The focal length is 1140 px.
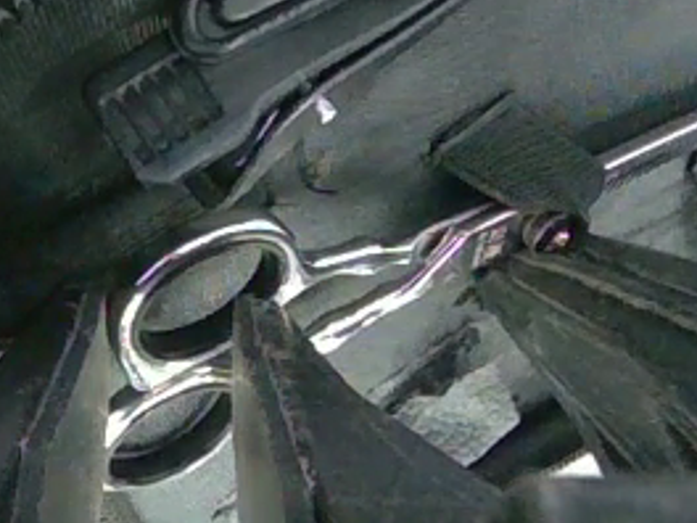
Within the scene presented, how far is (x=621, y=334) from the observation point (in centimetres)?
16.8

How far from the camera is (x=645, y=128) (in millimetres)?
202

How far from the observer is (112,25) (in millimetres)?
114

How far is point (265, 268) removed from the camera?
0.163 m

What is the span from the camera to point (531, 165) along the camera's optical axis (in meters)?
0.182

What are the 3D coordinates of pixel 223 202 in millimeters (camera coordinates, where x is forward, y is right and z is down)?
(149, -17, -8)

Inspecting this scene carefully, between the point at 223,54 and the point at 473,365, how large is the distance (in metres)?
0.105

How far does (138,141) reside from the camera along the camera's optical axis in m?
0.125

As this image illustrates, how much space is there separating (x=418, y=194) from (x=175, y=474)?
5.7cm

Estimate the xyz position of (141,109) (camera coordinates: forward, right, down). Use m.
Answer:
(0.123, -0.023, -0.017)

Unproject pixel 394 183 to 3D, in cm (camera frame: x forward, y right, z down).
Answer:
(17.4, 0.6, -1.2)

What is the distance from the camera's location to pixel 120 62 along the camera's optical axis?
11.9cm

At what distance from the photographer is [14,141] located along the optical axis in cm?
12.1

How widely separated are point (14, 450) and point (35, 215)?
0.050 meters

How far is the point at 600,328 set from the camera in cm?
17.1
